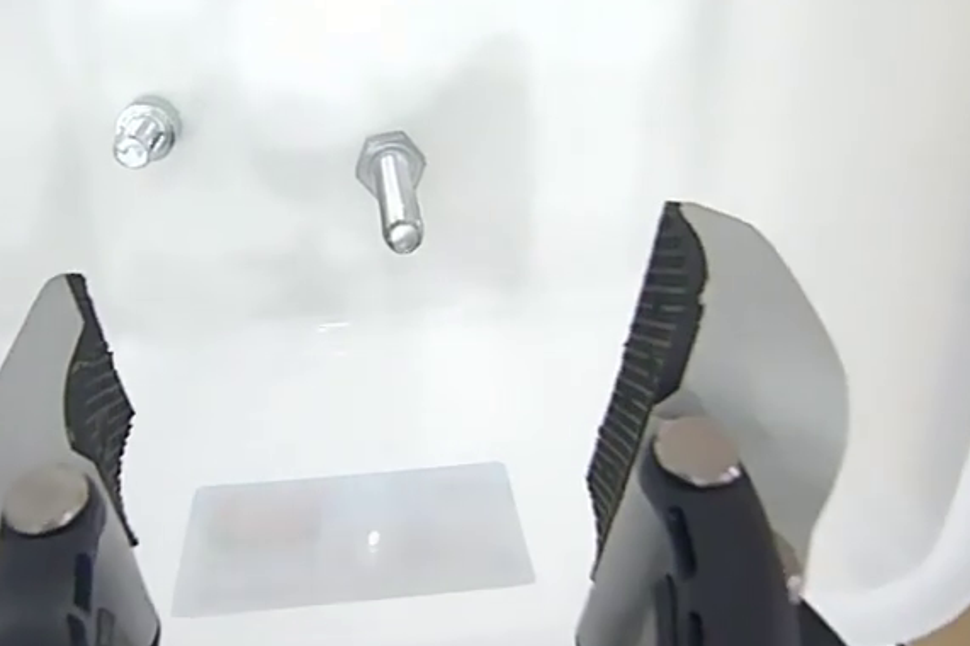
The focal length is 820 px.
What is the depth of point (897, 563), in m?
0.13
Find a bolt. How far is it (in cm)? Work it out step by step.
Location: (396, 191)
Endpoints: (390, 131), (390, 250)
Size in the image = 250 - 131 = 119 px
Actual size ≈ 2.7 cm
Distance = focal length · actual size / size in the image = 820 · 2.7 / 119 = 18.6 cm
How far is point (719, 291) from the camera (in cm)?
10.0
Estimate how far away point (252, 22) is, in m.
0.17
